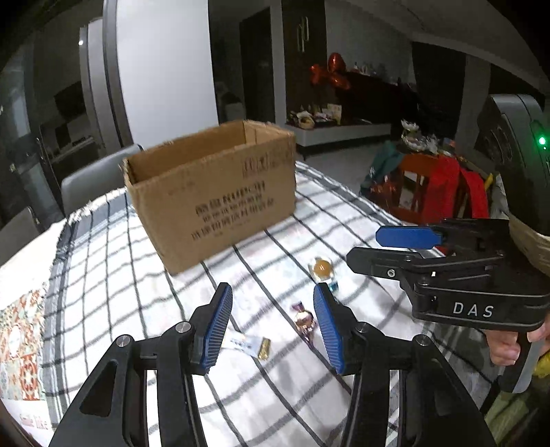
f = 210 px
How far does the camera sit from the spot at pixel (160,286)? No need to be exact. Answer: About 27 centimetres from the camera.
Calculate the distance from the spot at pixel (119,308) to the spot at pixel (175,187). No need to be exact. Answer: approx 20 centimetres
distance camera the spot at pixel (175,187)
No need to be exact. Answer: I'd say 21 centimetres.
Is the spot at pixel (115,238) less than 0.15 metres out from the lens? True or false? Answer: False.
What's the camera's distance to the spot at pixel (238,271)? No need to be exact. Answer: Somewhere near 29 centimetres.
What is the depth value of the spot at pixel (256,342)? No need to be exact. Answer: Its depth is about 21 centimetres.
